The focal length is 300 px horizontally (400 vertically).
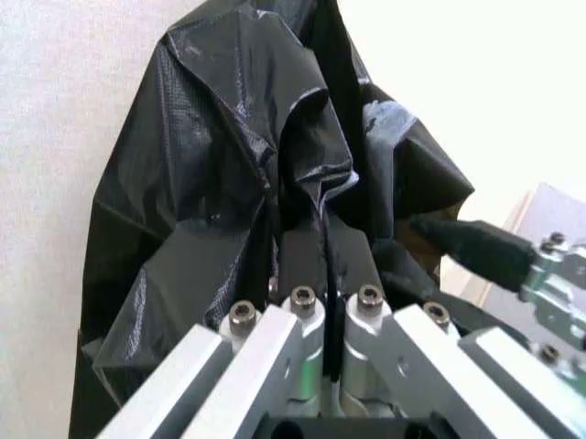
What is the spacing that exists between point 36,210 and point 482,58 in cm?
56.5

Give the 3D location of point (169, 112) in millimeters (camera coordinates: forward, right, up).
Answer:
(133, -56, 37)

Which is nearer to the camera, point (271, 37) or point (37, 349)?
point (271, 37)

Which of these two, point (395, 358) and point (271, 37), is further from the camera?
point (271, 37)

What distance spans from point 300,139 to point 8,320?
0.34 metres

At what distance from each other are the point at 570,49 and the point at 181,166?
685 mm

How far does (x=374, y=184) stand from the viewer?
0.19 meters

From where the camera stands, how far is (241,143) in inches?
5.10

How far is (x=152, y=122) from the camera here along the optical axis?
0.447 ft

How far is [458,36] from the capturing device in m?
0.40

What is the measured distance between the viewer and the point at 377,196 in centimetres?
18.7

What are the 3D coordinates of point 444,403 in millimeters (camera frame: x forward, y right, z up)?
(64, 33, -30)

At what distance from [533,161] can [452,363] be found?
711 mm

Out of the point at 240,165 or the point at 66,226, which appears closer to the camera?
the point at 240,165

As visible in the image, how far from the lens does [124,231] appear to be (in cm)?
15.0

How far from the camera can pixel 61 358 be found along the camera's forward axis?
1.067ft

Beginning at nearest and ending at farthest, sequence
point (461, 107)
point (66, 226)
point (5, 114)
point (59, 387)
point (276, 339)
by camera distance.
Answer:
point (276, 339)
point (5, 114)
point (66, 226)
point (59, 387)
point (461, 107)

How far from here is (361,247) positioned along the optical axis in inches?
4.52

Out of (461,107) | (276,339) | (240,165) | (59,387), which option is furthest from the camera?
(461,107)

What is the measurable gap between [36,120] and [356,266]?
280 millimetres

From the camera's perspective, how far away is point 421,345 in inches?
2.76

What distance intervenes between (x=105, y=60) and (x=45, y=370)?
26.5 centimetres

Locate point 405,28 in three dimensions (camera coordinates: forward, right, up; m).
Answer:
(0.359, 0.135, 0.175)
